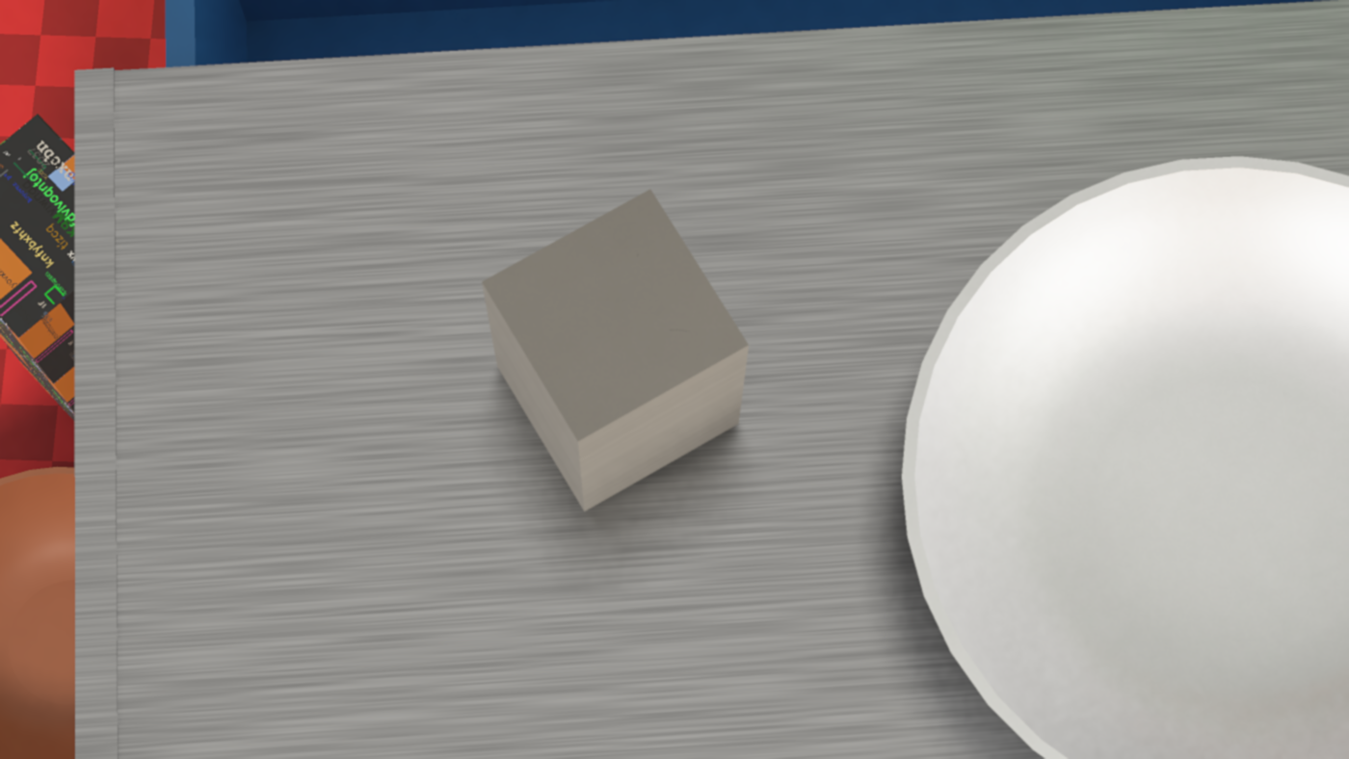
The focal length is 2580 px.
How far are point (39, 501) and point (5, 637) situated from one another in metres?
0.07

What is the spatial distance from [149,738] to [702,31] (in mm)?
314

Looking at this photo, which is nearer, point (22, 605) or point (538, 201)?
point (538, 201)

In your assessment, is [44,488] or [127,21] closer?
[44,488]

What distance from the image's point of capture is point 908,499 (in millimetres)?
600

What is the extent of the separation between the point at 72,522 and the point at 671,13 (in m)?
0.51

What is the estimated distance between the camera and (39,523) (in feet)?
3.95

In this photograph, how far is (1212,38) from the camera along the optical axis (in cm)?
67.0

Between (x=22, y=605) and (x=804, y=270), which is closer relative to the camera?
(x=804, y=270)

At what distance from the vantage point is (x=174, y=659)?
0.62 m

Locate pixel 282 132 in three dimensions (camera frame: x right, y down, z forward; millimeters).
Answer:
(-100, -63, 659)

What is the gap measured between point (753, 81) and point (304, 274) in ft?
0.41

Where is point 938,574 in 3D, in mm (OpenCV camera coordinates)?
(61, 45, 599)

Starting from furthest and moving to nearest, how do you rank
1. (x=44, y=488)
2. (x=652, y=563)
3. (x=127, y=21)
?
(x=127, y=21), (x=44, y=488), (x=652, y=563)

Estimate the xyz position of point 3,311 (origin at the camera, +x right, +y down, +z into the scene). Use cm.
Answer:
(-27.0, -2.7, 103.8)

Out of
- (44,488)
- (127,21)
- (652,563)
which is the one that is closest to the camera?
(652,563)

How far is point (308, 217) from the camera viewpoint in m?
0.65

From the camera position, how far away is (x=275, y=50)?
0.82 meters

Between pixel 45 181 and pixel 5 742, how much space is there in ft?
0.91

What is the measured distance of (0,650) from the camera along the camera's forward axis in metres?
1.20

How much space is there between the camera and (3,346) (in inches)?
49.10

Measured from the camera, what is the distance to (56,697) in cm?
119.4
